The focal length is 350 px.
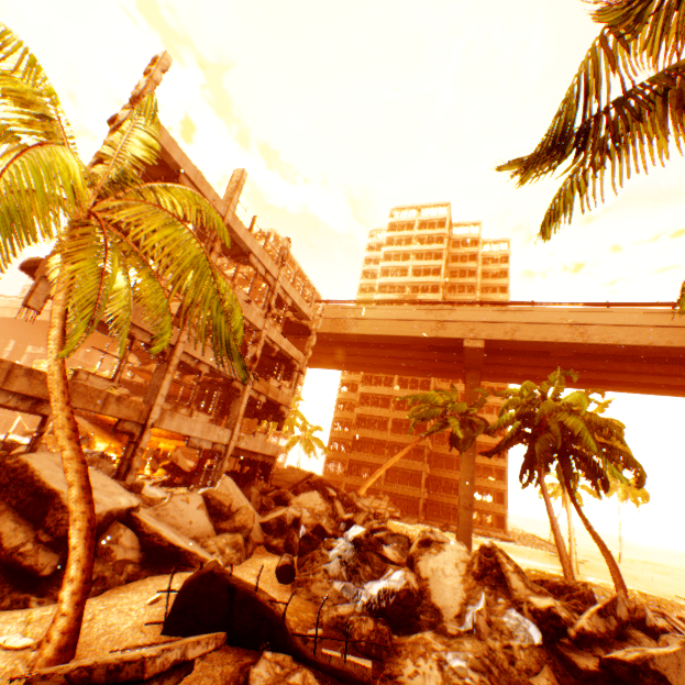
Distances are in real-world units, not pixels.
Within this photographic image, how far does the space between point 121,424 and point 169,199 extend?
852 cm

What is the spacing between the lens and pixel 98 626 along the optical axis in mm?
5902

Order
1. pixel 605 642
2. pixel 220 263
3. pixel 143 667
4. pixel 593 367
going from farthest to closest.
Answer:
pixel 220 263, pixel 593 367, pixel 605 642, pixel 143 667

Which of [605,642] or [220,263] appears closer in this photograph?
[605,642]

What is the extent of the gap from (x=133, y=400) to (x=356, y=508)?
11.9 m

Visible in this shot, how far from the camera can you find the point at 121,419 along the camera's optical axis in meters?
11.8

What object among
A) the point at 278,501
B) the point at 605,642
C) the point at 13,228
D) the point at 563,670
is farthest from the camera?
the point at 278,501

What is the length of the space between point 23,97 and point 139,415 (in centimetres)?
959

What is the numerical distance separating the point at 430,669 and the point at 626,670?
3.38 meters

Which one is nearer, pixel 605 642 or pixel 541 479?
pixel 605 642

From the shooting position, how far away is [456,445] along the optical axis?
23814mm

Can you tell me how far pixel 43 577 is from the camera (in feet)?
22.4

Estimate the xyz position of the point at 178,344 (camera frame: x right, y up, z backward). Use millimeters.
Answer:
(-6293, -79, -13603)

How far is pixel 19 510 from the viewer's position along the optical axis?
7.65 meters

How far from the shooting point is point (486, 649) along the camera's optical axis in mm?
7135

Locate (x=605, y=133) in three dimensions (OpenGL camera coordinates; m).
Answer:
(4.05, 3.22, -5.38)

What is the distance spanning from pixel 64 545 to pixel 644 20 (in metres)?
11.9

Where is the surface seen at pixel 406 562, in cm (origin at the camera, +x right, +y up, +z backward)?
(198, -677, -1081)

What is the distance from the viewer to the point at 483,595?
27.8 ft

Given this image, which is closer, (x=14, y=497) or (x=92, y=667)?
(x=92, y=667)

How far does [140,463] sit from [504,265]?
62764 mm

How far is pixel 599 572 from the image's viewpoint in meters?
31.0

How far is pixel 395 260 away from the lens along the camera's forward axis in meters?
59.8
